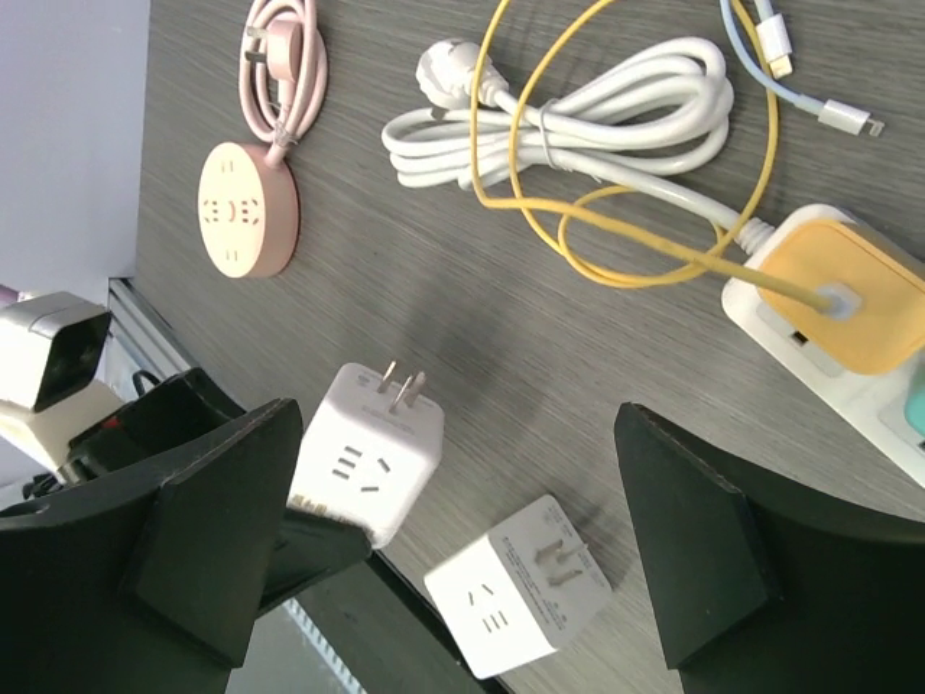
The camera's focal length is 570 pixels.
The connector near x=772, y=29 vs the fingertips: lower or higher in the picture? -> Higher
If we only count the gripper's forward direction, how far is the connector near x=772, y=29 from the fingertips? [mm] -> About 137 millimeters
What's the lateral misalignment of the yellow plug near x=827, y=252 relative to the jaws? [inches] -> Right by 3.9 inches
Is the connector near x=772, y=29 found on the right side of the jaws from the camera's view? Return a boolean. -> True
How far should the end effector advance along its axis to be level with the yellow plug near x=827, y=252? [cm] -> About 3.2 centimeters
